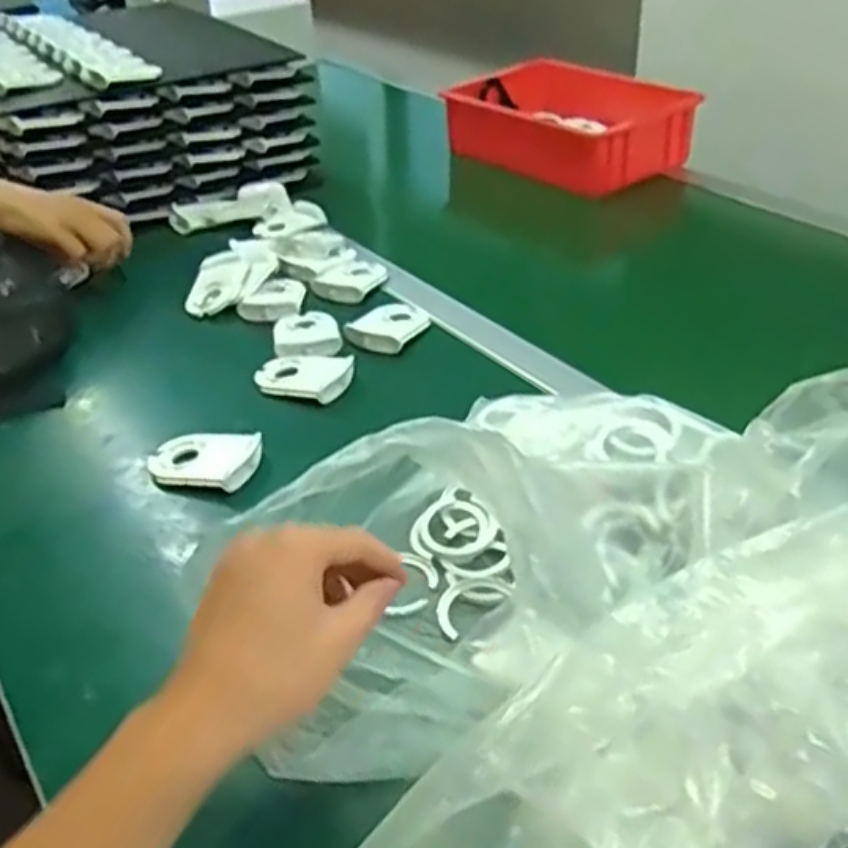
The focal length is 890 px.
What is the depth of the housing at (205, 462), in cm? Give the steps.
Opposite edges: (146, 463), (261, 462)
Real size: about 8.5 cm
Apparent size = sqrt((261 - 146)^2 + (463 - 462)^2) = 115 px
Depth = focal length * real size / apparent size = 890 * 8.5 / 115 = 65.8 cm
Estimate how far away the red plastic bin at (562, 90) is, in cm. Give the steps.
Opposite edges: (441, 96), (689, 153)
Real size: about 33.8 cm
Apparent size = sqrt((689 - 441)^2 + (153 - 96)^2) = 254 px
Depth = focal length * real size / apparent size = 890 * 33.8 / 254 = 118.4 cm
